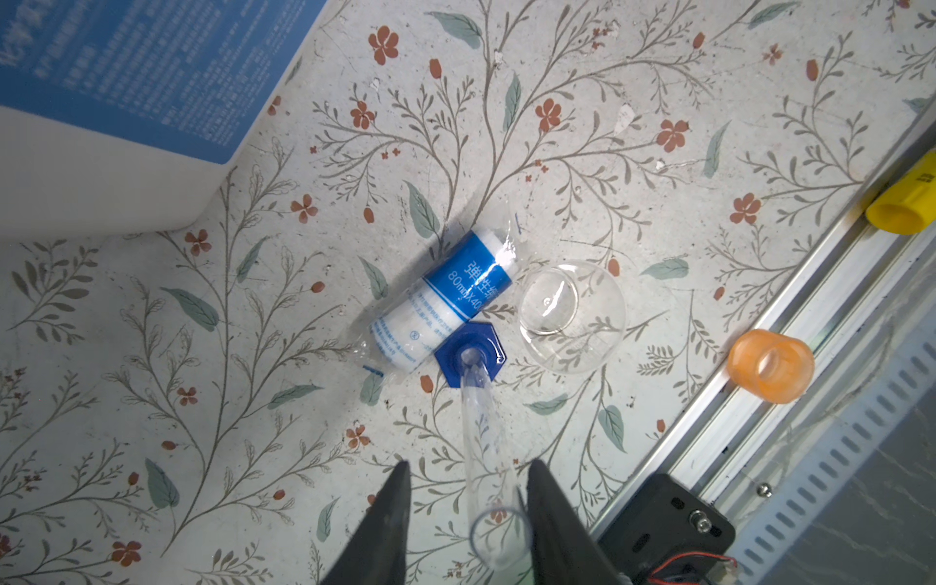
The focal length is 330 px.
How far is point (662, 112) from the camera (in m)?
0.190
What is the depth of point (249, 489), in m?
0.209
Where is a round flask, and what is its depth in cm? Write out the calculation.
Position in the image: (572, 316)
Endpoints: (558, 263), (586, 372)
Size in the image = sqrt((586 - 558)^2 + (372 - 263)^2) = 113 px
Physical size: about 6.8 cm
Depth = focal length * physical size / size in the image = 330 * 6.8 / 113 = 19.9 cm
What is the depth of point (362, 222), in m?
0.190
